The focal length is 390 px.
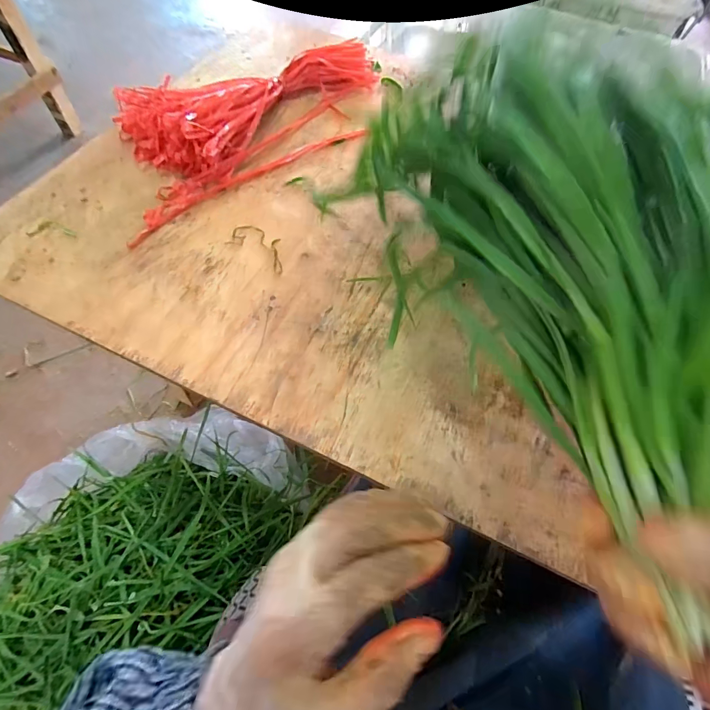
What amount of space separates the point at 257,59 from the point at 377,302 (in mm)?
472

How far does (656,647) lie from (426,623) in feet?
0.27

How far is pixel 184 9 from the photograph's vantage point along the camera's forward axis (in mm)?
1729

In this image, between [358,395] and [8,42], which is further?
[8,42]

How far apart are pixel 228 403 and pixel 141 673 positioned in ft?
0.57

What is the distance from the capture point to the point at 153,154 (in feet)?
1.42

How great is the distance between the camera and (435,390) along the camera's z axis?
339mm

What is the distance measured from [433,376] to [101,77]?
1825 millimetres

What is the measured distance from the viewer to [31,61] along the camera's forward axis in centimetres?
102.5

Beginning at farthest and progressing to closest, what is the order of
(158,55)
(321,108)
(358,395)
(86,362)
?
(158,55)
(86,362)
(321,108)
(358,395)

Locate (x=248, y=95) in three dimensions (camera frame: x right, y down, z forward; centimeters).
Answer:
(-12.9, -31.5, 47.5)

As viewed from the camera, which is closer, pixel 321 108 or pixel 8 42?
pixel 321 108

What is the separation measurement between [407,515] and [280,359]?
195mm

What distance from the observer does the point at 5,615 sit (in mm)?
543

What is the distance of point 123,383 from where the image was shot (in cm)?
86.3

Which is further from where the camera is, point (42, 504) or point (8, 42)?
point (8, 42)

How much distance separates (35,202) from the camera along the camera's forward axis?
40.6 cm

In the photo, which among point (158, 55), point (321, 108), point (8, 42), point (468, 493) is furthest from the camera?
point (158, 55)

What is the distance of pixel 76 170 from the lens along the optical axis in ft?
1.46

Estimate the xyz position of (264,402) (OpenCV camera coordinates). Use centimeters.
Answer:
(-7.5, 4.0, 32.5)

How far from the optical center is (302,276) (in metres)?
0.39

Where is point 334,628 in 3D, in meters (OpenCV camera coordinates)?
(-0.008, 0.107, 0.153)

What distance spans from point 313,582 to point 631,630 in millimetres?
123
